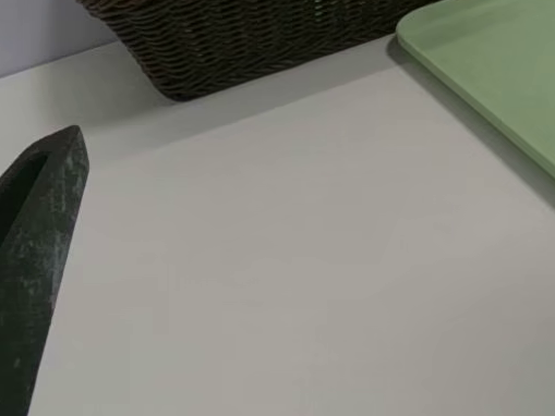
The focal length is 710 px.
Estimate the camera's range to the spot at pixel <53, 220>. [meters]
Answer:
0.107 meters
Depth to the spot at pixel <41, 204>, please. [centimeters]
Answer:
10.1 centimeters
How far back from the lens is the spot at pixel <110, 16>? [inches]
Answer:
16.8 inches
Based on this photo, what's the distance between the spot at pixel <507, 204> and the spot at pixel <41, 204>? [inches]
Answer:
10.8 inches
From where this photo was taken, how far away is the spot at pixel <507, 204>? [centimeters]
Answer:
33.4 centimeters
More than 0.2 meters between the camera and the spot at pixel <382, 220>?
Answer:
yes
